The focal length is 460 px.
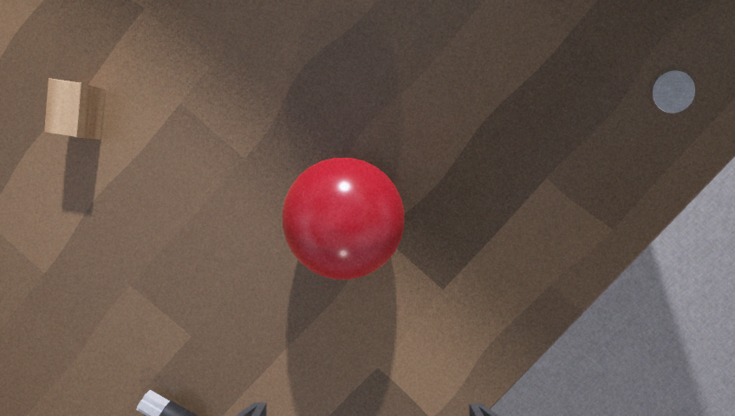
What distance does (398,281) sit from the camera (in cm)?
28.7

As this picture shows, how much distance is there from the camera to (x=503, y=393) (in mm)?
292

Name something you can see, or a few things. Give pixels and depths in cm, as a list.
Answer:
- coin (673, 92): 26.9 cm
- ball (343, 218): 21.7 cm
- block (74, 109): 26.0 cm

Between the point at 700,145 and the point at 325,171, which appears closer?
the point at 325,171

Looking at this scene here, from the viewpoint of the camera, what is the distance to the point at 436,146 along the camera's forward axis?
0.28 m

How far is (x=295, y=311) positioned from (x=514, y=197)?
0.15m

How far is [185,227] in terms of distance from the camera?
28.8 cm

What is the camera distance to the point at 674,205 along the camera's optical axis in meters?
0.28

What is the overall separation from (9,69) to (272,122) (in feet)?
0.55

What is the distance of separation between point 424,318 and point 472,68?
0.514 ft

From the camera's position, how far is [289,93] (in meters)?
0.28

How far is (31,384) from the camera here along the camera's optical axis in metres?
0.30

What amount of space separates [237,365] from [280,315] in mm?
44

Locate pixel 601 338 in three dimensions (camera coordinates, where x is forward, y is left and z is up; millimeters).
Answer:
(1070, -547, -306)

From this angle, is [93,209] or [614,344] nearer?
[93,209]

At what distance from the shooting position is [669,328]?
106.3 cm

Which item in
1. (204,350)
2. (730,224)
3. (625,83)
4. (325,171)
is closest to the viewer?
(325,171)

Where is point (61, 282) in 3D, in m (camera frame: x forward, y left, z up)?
(0.294, 0.197, -0.048)
